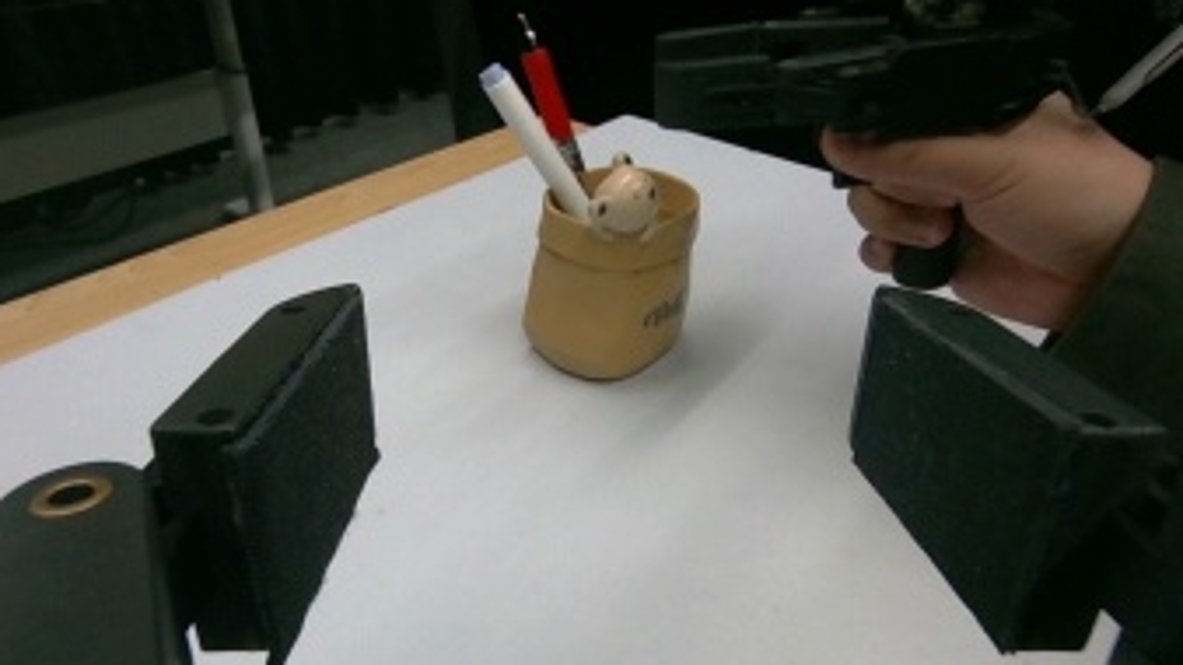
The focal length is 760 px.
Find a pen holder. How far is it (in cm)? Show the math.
Position in the image: (607, 285)
Endpoints: (533, 259), (688, 286)
Size in the image = √((688 − 533)² + (286 − 259)²) = 157 px
Real size ≈ 7.4 cm
Depth = focal length × real size / size in the image = 760 × 7.4 / 157 = 35.8 cm
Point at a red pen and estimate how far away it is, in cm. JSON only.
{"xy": [551, 106], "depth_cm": 34.5}
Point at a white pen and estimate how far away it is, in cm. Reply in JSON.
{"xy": [505, 96], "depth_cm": 33.7}
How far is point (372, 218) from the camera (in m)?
0.515
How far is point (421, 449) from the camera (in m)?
0.327
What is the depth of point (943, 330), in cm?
9.1
